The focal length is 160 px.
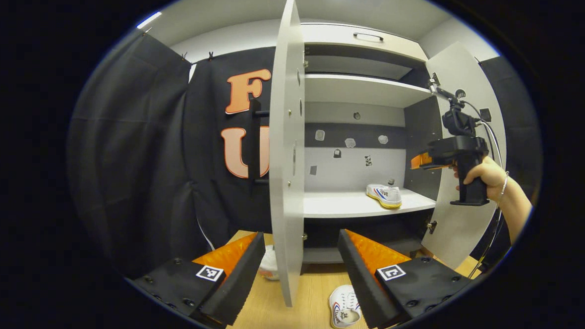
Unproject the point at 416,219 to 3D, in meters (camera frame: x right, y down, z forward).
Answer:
(0.514, 0.272, 0.477)

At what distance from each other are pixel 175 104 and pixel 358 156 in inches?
41.17

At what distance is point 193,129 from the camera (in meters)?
0.767

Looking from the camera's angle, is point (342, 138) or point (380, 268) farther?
point (342, 138)

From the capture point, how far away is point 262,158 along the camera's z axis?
0.787 meters

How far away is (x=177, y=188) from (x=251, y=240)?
2.796 feet

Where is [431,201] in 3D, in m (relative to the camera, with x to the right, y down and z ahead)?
(0.480, 0.155, 0.378)

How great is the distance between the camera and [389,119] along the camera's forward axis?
61.5cm

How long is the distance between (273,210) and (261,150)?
0.635 m

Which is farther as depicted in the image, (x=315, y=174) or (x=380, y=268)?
(x=315, y=174)

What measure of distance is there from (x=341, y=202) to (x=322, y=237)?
197mm

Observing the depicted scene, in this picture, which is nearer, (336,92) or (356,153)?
(336,92)

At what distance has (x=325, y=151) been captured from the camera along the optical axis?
676mm

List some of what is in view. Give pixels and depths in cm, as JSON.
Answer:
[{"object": "shelf", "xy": [352, 204], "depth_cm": 47.6}]

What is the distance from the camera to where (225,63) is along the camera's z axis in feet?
2.411

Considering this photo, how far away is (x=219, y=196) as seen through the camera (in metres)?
0.874

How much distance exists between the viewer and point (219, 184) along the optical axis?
848 millimetres

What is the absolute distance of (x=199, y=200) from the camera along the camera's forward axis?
2.674 feet
